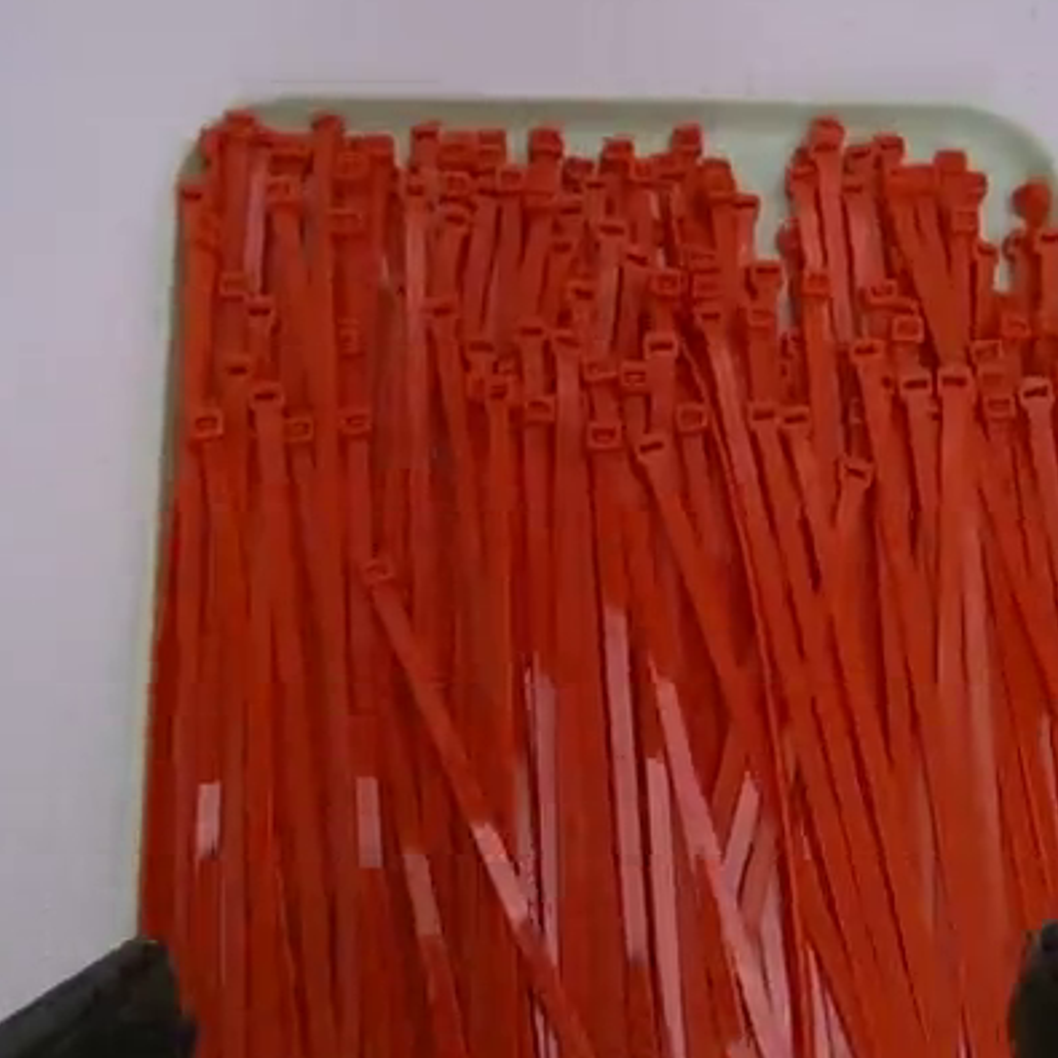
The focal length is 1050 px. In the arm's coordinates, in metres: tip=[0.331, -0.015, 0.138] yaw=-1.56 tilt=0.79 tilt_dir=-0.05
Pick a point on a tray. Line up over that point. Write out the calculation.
Tray: at (625, 113)
Spot straight below the gripper: (557, 975)
Error right in the image ~ 0.019 m
Error up in the image ~ 0.246 m
Image right, in the arm's axes = (cos(yaw), sin(yaw)) = (cos(-1.56), sin(-1.56)) = (0.011, -1.000)
Image up, in the arm's axes = (-sin(yaw), cos(yaw)) = (1.000, 0.011)
Move = error right * image right + error up * image up = 0.019 * (0.011, -1.000) + 0.246 * (1.000, 0.011) = (0.246, -0.016) m
Target = tip + move = (0.331, -0.015) + (0.246, -0.016) = (0.577, -0.031) m
Distance to move = sqrt(0.246**2 + (-0.016)**2) = 0.247 m
Lined up before the move (within 0.02 m)? 0.247 >= 0.02, so no
